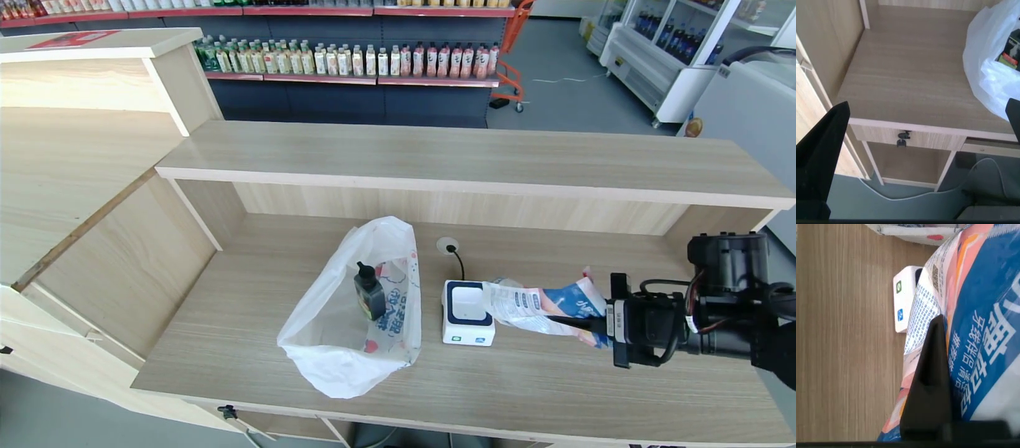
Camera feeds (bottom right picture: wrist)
Q: Given the spot at <818, 331> and the spot at <911, 399>, return the one farther from the camera. Use a full sentence.
A: Between the spot at <818, 331> and the spot at <911, 399>, the greater distance from the camera belongs to the spot at <818, 331>.
Q: Guess how far the scanner at <904, 305> is from the lens. Report lengths in millimetres. No need to be exact. Use a full sentence.
A: The range from the camera to the scanner at <904, 305> is 295 millimetres.
Q: Need depth of the spot at <993, 304> from the camera. Report lengths in millimetres. No need to be exact. Use a full sentence.
A: The spot at <993, 304> appears at a camera distance of 59 millimetres.
Q: Does the spot at <896, 235> fall at a range of less than 200 millimetres from the camera?
A: no
Q: Distance of the spot at <864, 293> from the lens, in millimetres? No need to be exact. Use a full sentence.
A: In camera coordinates, the spot at <864, 293> has a depth of 311 millimetres.
